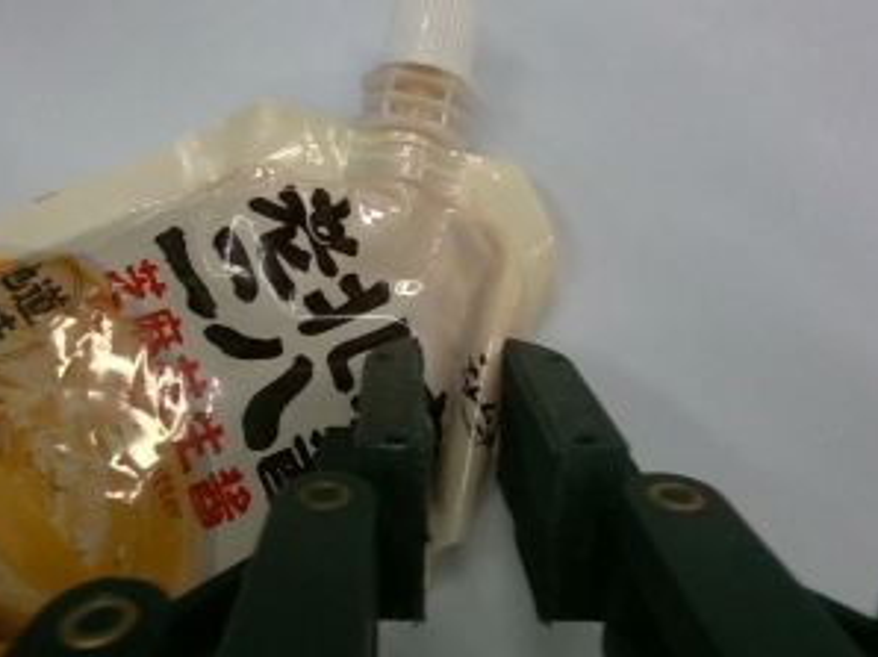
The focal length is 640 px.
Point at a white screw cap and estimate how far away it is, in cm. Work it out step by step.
Location: (431, 36)
Opposite edges: (388, 37), (476, 43)
Size in pixels = sqrt((476 - 388)**2 + (43 - 37)**2) = 88 px
Physical size ~ 1.6 cm
Depth = focal length * physical size / size in pixels = 640 * 1.6 / 88 = 11.6 cm
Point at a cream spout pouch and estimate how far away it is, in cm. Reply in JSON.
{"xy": [69, 384], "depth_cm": 9.8}
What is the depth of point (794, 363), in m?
0.114
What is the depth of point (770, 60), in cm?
13.7
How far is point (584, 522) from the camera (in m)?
0.072
